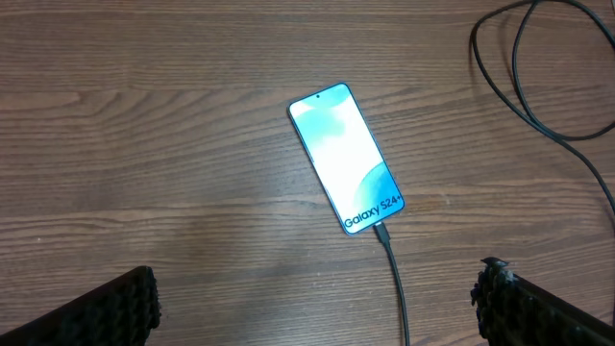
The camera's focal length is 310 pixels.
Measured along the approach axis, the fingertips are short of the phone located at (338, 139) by 254 millimeters.
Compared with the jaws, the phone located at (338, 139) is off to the right.
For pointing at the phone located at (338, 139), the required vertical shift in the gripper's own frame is down.
